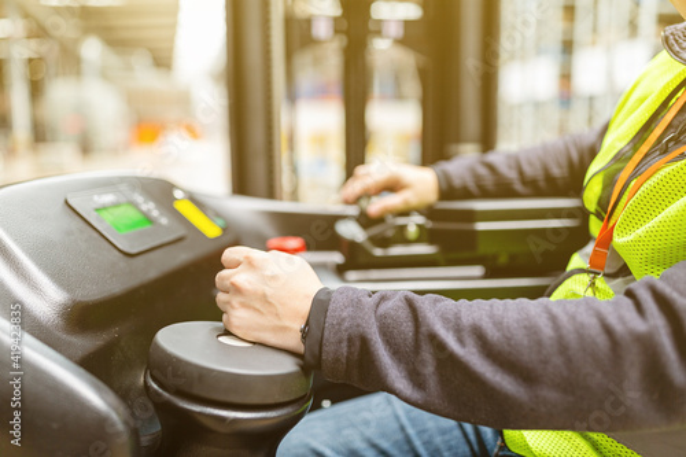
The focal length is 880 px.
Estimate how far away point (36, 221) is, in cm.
86.4
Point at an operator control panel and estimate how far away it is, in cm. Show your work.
Position in the image: (137, 217)
Opposite edges: (69, 205), (221, 232)
Apparent size = √((221 − 69)² + (232 − 205)²) = 154 px
Real size ≈ 17.2 cm
Distance = focal length × real size ÷ apparent size = 880 × 17.2 ÷ 154 = 98.3 cm
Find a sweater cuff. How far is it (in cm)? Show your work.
Position in the image: (316, 328)
Opposite edges: (309, 368), (323, 287)
Apparent size = √((323 − 309)² + (368 − 287)²) = 82 px
Real size ≈ 7.2 cm
Distance = focal length × real size ÷ apparent size = 880 × 7.2 ÷ 82 = 77.3 cm
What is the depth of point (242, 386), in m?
0.738
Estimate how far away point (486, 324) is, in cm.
75.6
